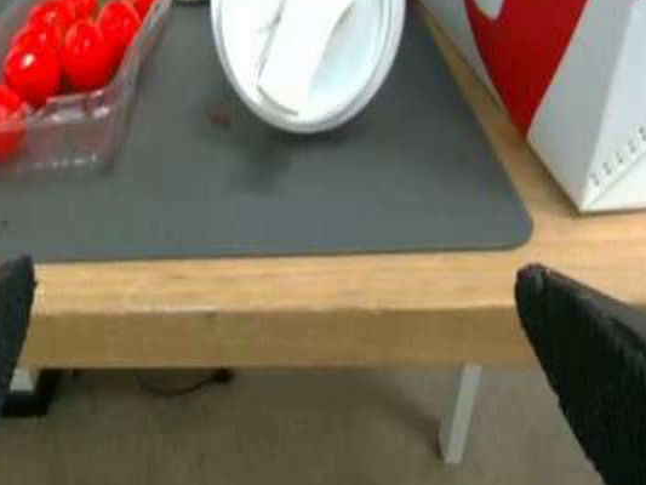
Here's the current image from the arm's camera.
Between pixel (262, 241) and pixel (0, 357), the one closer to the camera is pixel (0, 357).
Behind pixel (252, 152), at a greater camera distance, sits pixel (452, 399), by 82.1 cm.
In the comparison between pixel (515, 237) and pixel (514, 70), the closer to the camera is pixel (515, 237).
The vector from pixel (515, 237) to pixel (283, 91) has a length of 10.5 cm.
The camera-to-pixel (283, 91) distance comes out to 25.8 cm.
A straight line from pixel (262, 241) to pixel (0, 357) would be 15.1 cm long.
